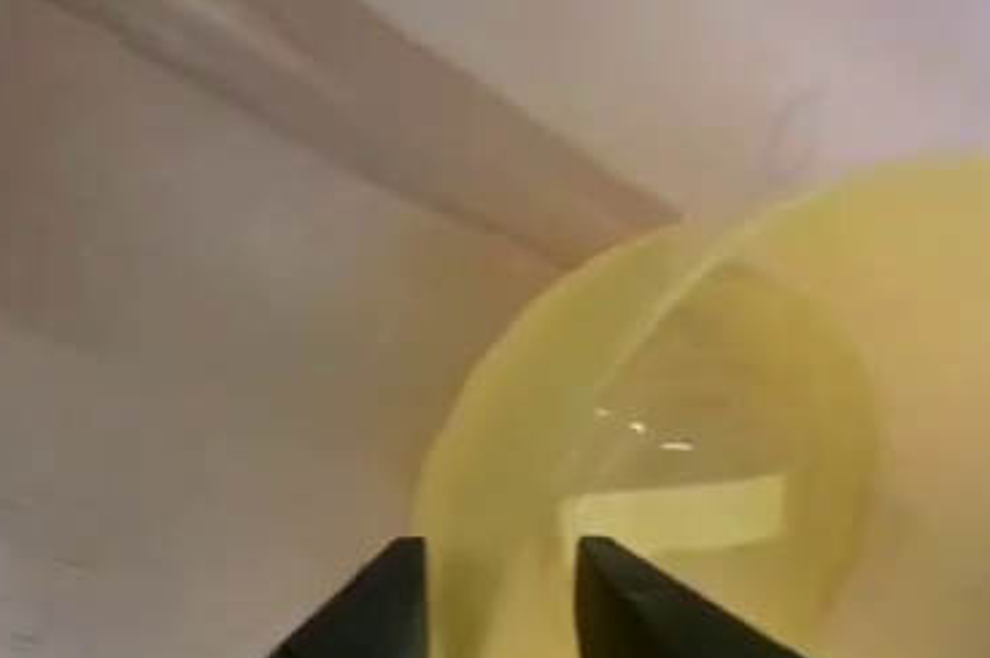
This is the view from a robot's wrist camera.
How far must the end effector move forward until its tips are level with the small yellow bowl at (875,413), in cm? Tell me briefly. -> Estimated 5.9cm.
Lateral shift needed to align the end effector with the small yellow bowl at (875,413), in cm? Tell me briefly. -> Estimate: 7.0cm right.
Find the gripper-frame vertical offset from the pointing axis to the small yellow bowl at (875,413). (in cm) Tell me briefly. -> Should be 0.3cm up.
